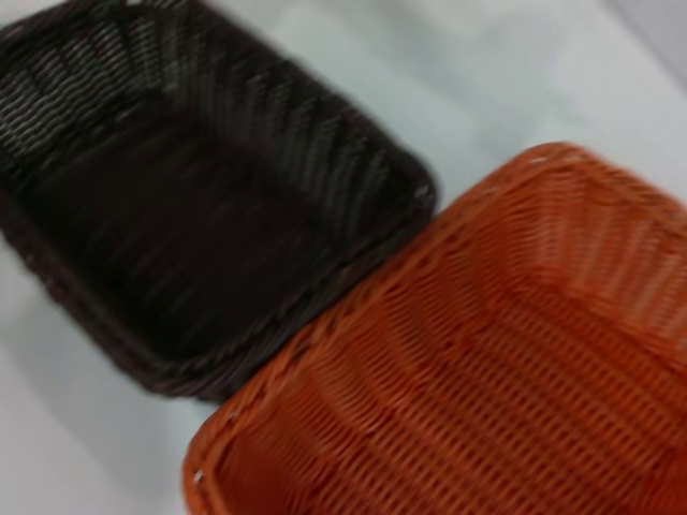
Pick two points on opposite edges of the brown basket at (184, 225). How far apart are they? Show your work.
Actual span ≈ 20.1 cm
Opposite edges: (46, 287), (285, 58)
Apparent span = √((285 − 46)² + (287 − 58)²) = 331 px
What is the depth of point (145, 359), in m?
0.298
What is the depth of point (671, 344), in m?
0.390
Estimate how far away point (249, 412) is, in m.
0.305
